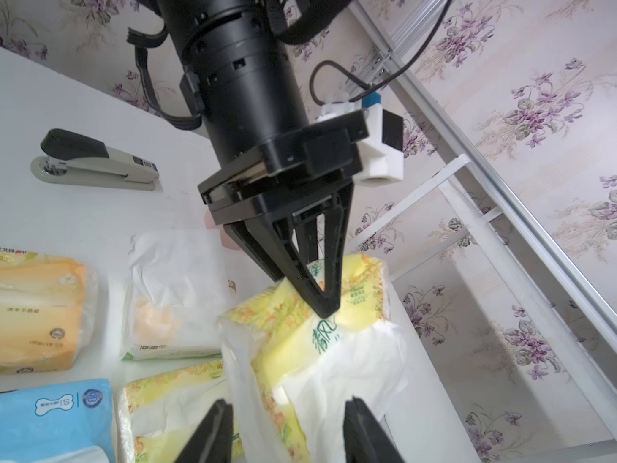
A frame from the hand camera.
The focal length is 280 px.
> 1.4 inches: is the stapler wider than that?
yep
